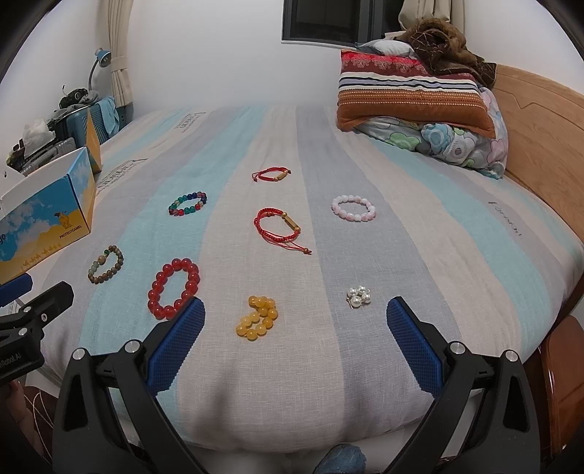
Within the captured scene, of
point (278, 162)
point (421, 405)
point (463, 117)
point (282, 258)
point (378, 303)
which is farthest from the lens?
point (463, 117)

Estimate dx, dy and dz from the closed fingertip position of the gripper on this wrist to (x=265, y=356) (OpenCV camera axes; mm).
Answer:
(-30, 67, 45)

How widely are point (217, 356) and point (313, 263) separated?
149mm

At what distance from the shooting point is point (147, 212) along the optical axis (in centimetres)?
32.0

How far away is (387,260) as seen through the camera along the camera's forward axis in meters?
0.275

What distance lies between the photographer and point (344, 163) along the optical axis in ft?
1.765

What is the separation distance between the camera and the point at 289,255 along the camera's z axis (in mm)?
270

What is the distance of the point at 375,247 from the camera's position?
292mm

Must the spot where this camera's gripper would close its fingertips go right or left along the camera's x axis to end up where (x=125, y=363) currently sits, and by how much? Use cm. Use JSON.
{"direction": "left", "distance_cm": 5.9}

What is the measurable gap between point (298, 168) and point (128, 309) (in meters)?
0.421

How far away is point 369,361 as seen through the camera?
175 millimetres

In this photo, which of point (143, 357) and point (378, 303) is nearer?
point (143, 357)

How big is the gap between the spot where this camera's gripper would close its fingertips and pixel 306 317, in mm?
89

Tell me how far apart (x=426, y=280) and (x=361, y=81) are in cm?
86.6

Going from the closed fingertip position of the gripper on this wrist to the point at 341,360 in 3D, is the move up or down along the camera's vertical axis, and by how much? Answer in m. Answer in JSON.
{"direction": "down", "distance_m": 0.072}

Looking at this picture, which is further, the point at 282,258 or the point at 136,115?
the point at 136,115

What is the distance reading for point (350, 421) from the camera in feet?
0.437

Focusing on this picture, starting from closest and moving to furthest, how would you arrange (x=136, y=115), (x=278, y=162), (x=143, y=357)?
(x=143, y=357) < (x=278, y=162) < (x=136, y=115)

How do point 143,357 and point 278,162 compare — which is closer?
point 143,357

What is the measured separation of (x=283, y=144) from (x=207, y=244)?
0.480 metres

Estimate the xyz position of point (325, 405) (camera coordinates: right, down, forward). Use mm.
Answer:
(22, 136, 144)

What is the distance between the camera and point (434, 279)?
250mm

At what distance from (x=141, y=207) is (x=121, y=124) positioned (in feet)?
3.958

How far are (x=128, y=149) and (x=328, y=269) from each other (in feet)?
2.929

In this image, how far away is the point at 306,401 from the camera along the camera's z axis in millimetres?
147

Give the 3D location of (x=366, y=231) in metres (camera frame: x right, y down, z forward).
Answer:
(0.099, -0.010, 0.318)

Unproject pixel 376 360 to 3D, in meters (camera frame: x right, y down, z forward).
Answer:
(0.072, 0.112, 0.175)
